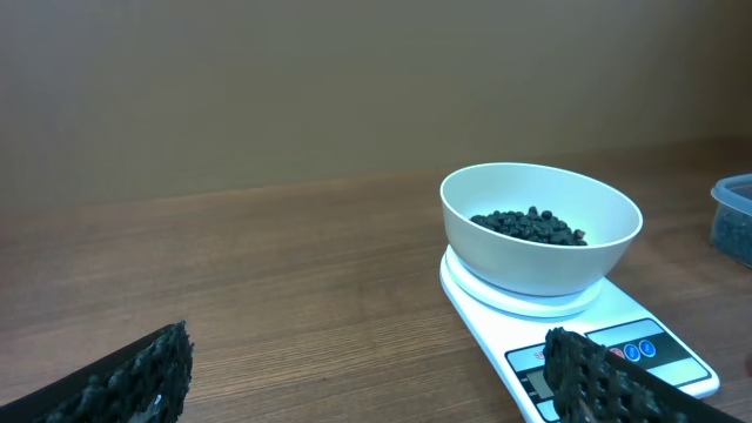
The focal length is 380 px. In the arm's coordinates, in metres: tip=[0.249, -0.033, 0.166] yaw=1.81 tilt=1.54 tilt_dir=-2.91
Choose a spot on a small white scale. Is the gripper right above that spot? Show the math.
Small white scale: at (510, 319)
Spot straight below the gripper: below the image
Gap right in the image ≈ 0.108 m
Gap up in the image ≈ 0.167 m
Image right, in the arm's axes = (cos(yaw), sin(yaw)) = (cos(1.81), sin(1.81)) = (-0.237, 0.972)
Image up, in the arm's axes = (-sin(yaw), cos(yaw)) = (-0.972, -0.237)
Move = gap right * image right + gap up * image up = 0.108 * (-0.237, 0.972) + 0.167 * (-0.972, -0.237) = (-0.188, 0.065) m
Goal = tip + move = (0.249, -0.033) + (-0.188, 0.065) = (0.061, 0.032) m
Distance to move = sqrt((-0.188)^2 + 0.065^2) = 0.199 m
Lined up (within 0.02 m)? 0.199 >= 0.02, so no
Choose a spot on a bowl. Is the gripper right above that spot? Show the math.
Bowl: at (531, 268)
Spot straight below the gripper: below the image
Gap right in the image ≈ 0.114 m
Gap up in the image ≈ 0.163 m
Image right, in the arm's axes = (cos(yaw), sin(yaw)) = (cos(1.81), sin(1.81)) = (-0.237, 0.972)
Image up, in the arm's axes = (-sin(yaw), cos(yaw)) = (-0.972, -0.237)
Move = gap right * image right + gap up * image up = 0.114 * (-0.237, 0.972) + 0.163 * (-0.972, -0.237) = (-0.185, 0.072) m
Goal = tip + move = (0.249, -0.033) + (-0.185, 0.072) = (0.064, 0.039) m
Distance to move = sqrt((-0.185)^2 + 0.072^2) = 0.199 m
Lined up (within 0.02 m)? 0.199 >= 0.02, so no
